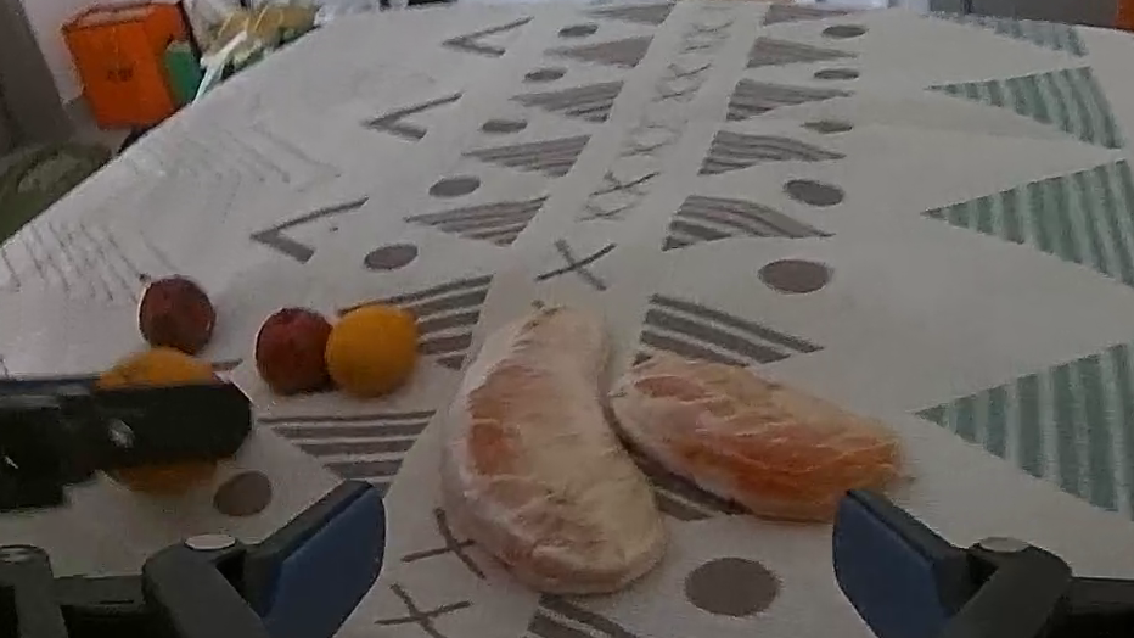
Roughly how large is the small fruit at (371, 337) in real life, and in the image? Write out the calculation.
True size: about 2.5 cm
Opposite edges: (371, 304), (371, 397)
Size in the image = 397 - 304 = 93 px
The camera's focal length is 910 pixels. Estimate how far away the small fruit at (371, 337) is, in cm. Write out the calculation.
Distance from the camera = focal length * true size / size in the image = 910 * 2.5 / 93 = 24.5 cm
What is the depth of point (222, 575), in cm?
8.3
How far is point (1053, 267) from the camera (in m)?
0.235
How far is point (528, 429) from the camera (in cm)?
20.2
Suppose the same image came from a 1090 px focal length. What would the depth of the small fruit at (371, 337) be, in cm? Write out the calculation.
Distance from the camera = focal length * true size / size in the image = 1090 * 2.5 / 93 = 29.3 cm
